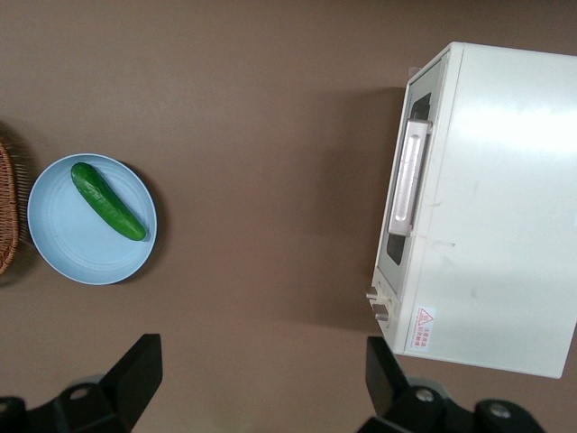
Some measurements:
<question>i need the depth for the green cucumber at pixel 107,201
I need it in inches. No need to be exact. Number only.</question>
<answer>22</answer>
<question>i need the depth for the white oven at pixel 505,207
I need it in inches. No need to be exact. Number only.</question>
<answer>15</answer>
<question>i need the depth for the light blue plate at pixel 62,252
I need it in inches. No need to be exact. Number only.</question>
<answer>24</answer>
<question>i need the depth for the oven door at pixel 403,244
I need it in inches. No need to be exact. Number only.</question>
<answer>17</answer>
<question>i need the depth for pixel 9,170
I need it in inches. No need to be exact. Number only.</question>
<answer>22</answer>
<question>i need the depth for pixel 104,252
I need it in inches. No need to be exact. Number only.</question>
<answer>24</answer>
